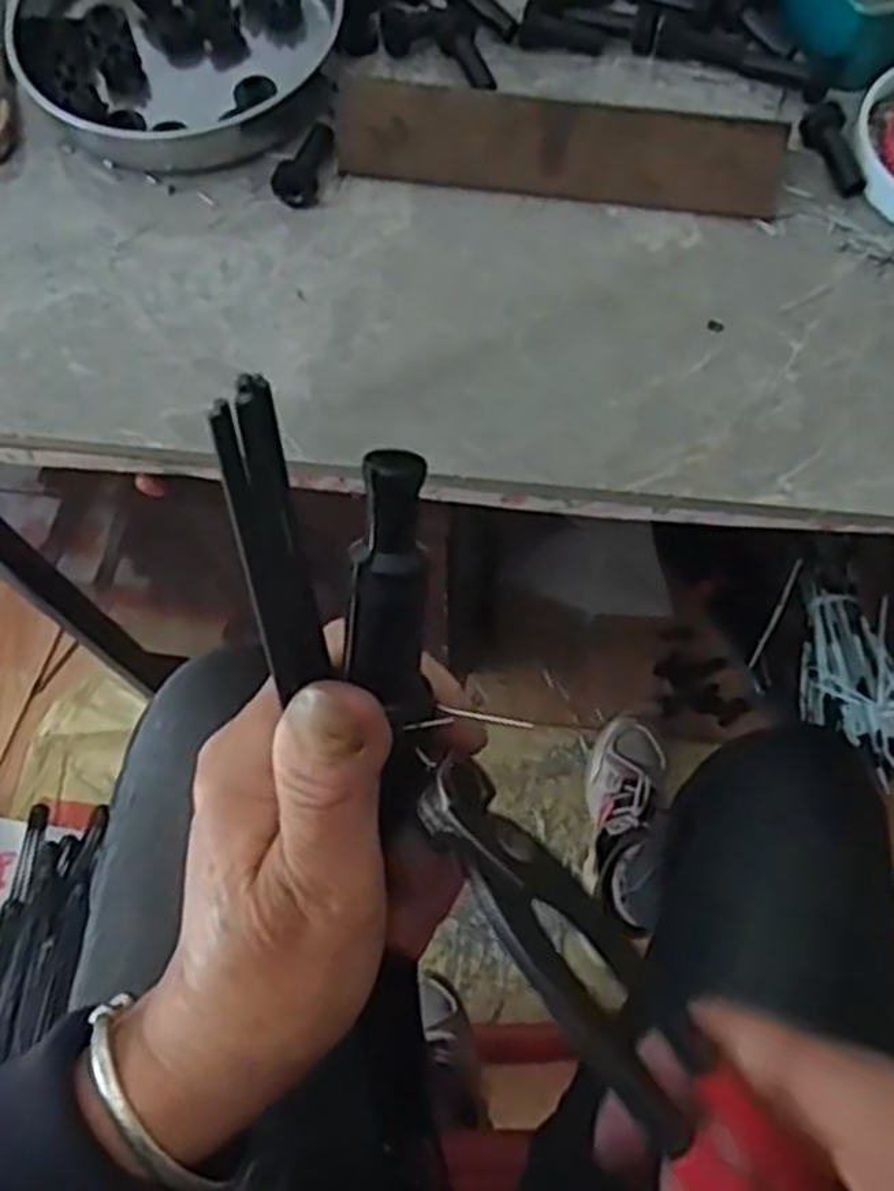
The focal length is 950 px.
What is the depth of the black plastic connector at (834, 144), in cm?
39.8
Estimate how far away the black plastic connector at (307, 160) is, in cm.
39.6
